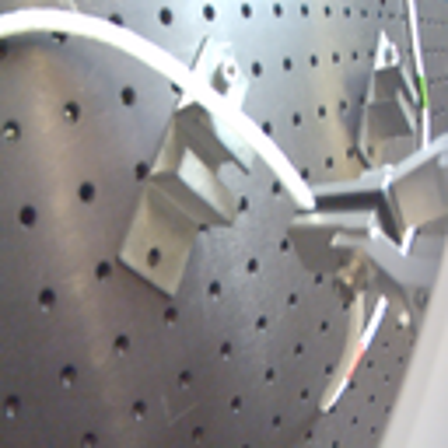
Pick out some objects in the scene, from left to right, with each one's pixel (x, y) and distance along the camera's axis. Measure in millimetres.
1. metal bracket: [183, 194], 139 mm
2. metal bracket: [390, 106], 230 mm

